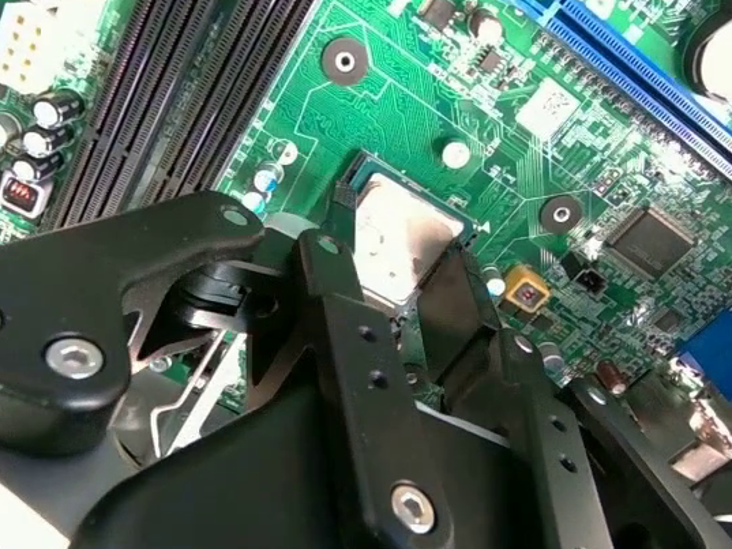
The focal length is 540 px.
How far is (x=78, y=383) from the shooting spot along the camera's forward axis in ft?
0.201

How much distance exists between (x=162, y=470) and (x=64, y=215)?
0.122 m

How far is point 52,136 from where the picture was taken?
0.140 m

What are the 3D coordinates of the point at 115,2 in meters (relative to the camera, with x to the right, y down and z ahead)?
(-0.062, -0.067, 0.133)

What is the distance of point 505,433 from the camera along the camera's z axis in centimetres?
9.6

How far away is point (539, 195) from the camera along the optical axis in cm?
15.6

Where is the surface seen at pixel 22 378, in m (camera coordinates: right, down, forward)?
(-0.038, 0.011, 0.059)

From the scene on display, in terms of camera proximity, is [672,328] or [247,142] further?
[672,328]

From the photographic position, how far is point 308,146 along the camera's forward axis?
0.150m

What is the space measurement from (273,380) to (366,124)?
7.8 cm

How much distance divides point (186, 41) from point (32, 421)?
0.104m

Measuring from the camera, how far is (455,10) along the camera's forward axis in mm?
132

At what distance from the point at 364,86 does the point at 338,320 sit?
0.078 metres

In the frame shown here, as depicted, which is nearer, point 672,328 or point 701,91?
point 701,91

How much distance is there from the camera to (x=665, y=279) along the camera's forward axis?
16.8cm

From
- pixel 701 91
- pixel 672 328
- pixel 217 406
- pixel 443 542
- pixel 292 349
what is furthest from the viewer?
pixel 217 406

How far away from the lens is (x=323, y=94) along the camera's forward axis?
143 millimetres

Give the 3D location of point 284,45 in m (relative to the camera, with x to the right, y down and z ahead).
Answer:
(-0.020, -0.056, 0.132)

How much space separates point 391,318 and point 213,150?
0.074m

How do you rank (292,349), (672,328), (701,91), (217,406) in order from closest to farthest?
(292,349) → (701,91) → (672,328) → (217,406)

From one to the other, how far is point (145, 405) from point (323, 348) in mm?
154

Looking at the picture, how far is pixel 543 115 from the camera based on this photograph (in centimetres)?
14.4

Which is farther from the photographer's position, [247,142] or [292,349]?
[247,142]
